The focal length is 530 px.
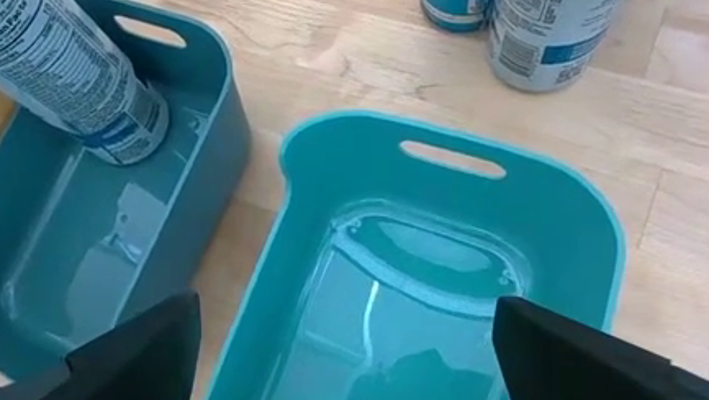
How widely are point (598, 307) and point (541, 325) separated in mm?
130

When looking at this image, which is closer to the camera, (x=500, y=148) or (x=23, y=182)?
(x=500, y=148)

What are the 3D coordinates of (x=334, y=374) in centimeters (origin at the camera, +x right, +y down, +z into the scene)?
(-1.1, 9.2, 27.5)

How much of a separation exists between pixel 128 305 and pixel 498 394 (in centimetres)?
18.0

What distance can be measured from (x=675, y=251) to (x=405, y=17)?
0.199 meters

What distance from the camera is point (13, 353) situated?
0.923 ft

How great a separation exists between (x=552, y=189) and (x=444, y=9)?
13.8cm

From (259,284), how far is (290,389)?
0.220 ft

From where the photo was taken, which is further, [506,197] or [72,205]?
[72,205]

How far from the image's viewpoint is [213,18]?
0.359 m

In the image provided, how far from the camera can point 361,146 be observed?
25.3 centimetres

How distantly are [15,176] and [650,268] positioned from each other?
35.3 centimetres

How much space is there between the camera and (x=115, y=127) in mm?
279

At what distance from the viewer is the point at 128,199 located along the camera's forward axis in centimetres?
32.1

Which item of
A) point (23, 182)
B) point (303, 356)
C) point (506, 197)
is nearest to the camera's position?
point (506, 197)

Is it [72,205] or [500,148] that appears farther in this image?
[72,205]

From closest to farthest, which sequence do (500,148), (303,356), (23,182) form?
(500,148) → (303,356) → (23,182)

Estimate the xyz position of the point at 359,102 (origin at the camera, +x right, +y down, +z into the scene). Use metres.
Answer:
(0.002, -0.059, 0.326)

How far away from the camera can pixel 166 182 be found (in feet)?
1.051

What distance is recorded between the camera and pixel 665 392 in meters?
0.069

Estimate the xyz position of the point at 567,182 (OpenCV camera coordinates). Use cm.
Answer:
(8.3, -0.6, 21.7)

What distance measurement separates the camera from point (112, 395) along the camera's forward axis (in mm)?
63

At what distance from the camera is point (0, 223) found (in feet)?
0.970
